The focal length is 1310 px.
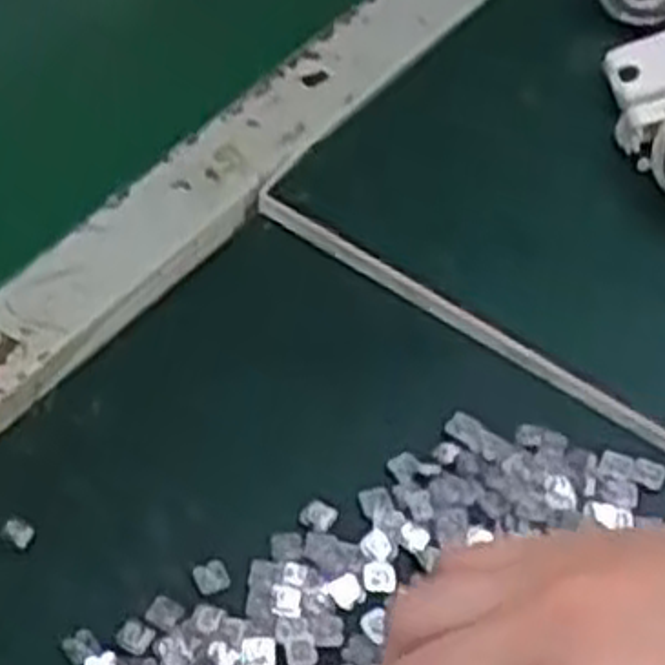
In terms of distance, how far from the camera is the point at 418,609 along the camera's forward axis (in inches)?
12.67

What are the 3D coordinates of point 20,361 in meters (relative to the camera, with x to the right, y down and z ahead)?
(-0.111, 0.010, 0.457)

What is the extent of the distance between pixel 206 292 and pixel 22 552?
128 mm

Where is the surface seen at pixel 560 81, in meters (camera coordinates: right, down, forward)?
(0.090, -0.100, 0.541)

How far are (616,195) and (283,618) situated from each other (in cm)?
21.6

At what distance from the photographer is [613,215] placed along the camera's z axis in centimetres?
50.5

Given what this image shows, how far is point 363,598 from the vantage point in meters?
0.398

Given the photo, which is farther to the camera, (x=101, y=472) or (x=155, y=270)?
(x=155, y=270)

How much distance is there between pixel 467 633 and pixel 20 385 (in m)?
0.209

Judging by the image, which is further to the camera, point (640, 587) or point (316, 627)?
point (316, 627)

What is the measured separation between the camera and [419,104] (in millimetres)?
534

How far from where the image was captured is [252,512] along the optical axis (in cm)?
42.3

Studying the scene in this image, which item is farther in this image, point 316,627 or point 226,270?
point 226,270

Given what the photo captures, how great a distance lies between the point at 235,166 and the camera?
516mm

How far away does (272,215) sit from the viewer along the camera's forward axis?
502 mm

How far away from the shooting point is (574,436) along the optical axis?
1.436 ft

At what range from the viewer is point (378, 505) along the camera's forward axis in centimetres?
42.1

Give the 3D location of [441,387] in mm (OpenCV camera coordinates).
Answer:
(37, 19, 452)

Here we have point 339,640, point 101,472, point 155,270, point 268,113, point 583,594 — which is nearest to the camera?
point 583,594

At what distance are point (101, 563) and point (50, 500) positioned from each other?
30mm

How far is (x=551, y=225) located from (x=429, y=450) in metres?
0.121

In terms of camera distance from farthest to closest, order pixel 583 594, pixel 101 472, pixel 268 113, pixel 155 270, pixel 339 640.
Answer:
pixel 268 113
pixel 155 270
pixel 101 472
pixel 339 640
pixel 583 594

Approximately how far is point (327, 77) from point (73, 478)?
20.9 centimetres
